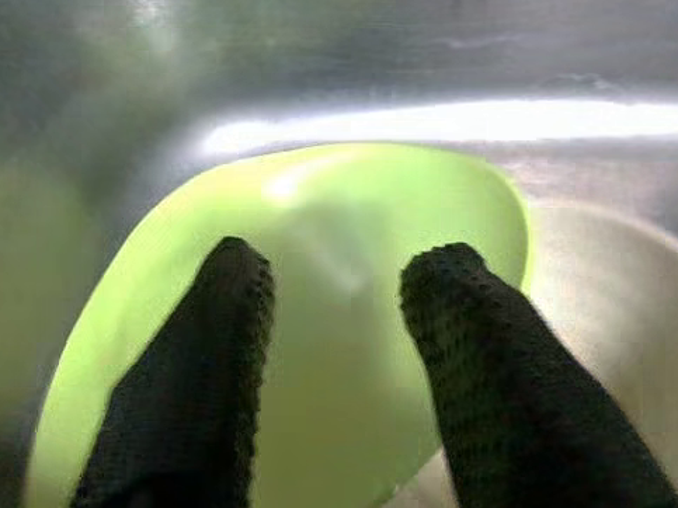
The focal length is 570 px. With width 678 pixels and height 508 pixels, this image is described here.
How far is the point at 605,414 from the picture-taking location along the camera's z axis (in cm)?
6.3

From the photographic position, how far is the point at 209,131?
0.352 metres

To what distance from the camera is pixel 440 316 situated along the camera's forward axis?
8.9cm

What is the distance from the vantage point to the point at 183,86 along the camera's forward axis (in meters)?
0.333

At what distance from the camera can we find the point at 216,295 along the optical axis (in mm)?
79

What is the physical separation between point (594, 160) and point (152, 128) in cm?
26.1

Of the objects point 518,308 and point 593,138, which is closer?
point 518,308

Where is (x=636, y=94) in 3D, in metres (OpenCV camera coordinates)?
(0.162, -0.087, 0.313)

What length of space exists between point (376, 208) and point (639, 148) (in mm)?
181

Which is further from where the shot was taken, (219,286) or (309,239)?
(309,239)

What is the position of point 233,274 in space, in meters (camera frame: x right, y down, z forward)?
(-0.016, 0.003, 0.085)

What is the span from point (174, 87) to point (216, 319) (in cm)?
29.3

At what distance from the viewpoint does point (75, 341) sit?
0.227 meters

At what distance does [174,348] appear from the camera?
2.67 inches

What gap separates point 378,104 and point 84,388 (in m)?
0.224

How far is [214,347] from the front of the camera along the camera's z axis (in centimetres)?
6.8

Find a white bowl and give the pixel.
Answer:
(615, 313)
